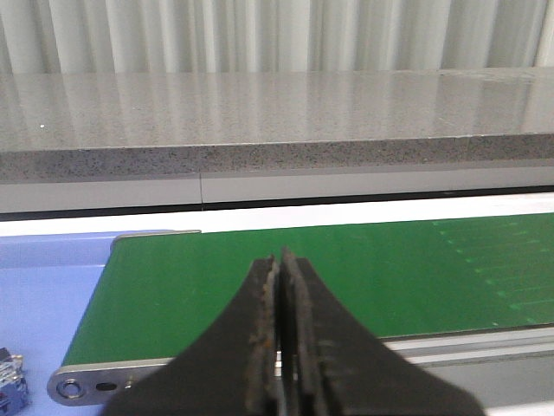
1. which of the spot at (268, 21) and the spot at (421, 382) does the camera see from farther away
I'd go with the spot at (268, 21).
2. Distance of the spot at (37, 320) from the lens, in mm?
Depth: 386 mm.
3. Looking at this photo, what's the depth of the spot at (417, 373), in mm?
Roughly 65 mm from the viewpoint.
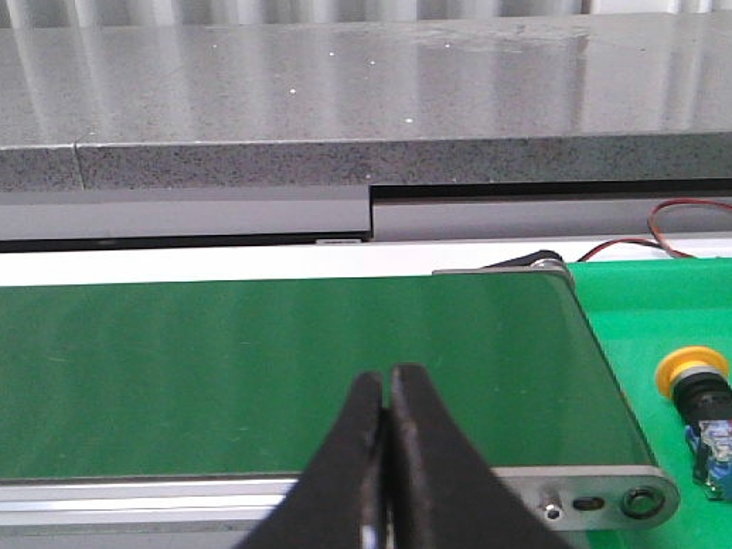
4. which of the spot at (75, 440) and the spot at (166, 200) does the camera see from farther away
I'd go with the spot at (166, 200).
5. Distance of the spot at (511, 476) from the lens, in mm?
Depth: 261 mm.
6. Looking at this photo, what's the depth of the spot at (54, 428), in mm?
Roughly 298 mm from the viewpoint.
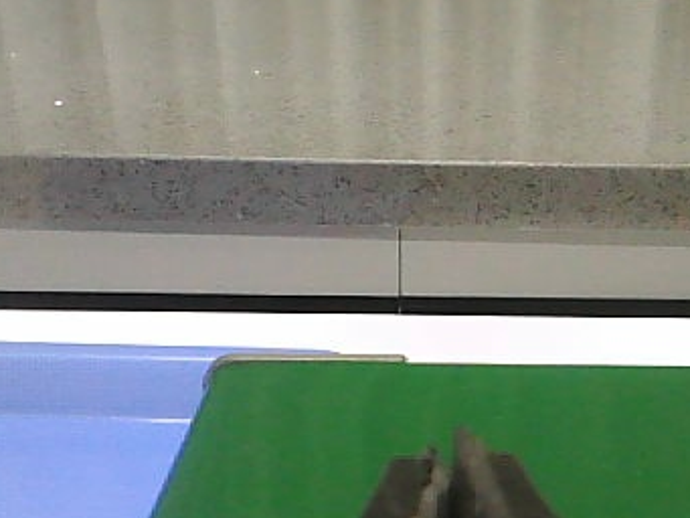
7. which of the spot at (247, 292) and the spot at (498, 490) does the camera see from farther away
I'd go with the spot at (247, 292).
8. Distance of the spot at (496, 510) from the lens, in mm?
Depth: 99 mm.
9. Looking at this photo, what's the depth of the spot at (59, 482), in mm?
Roughly 446 mm from the viewpoint.
